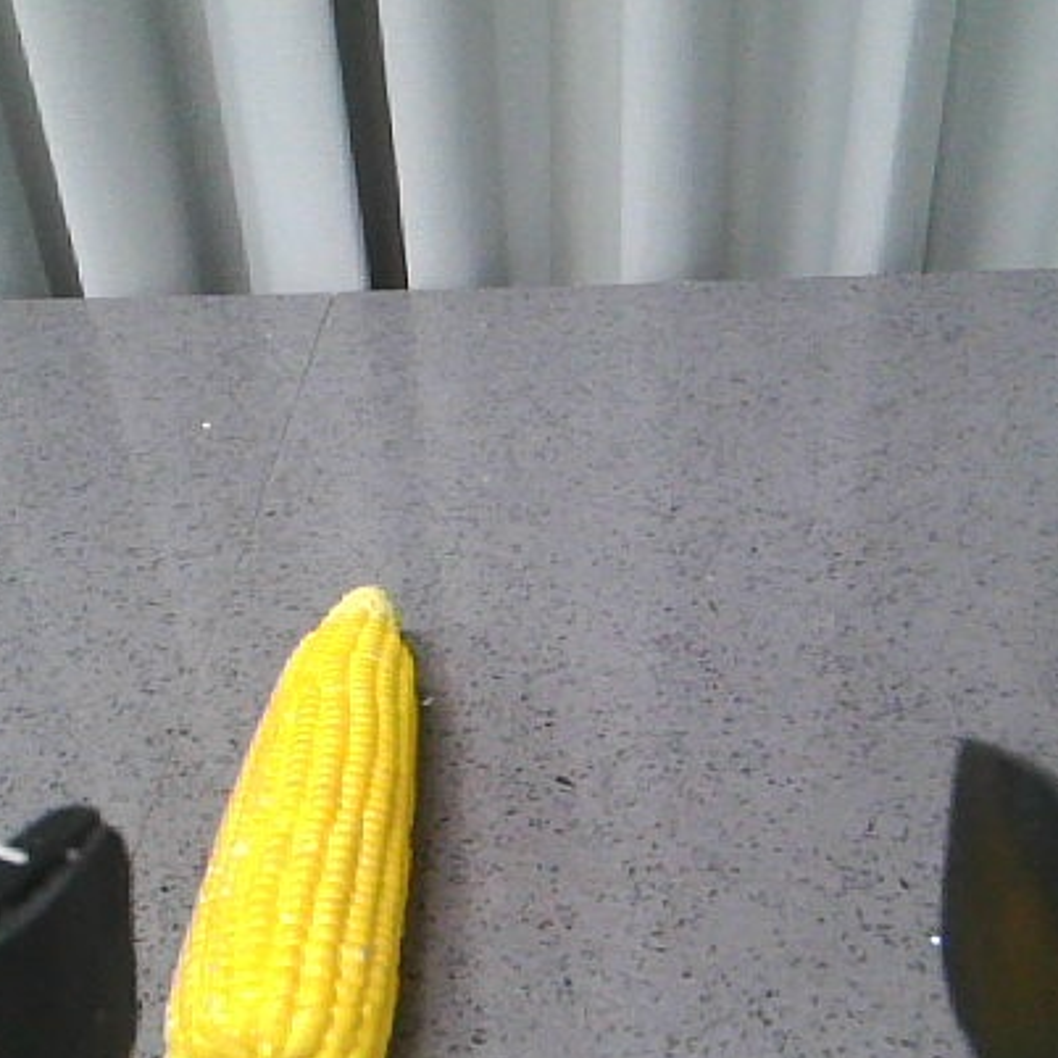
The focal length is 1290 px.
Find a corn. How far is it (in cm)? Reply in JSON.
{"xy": [311, 859], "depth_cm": 30.9}
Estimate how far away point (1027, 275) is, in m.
0.666
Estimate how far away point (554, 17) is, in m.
0.625
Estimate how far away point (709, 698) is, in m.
0.416
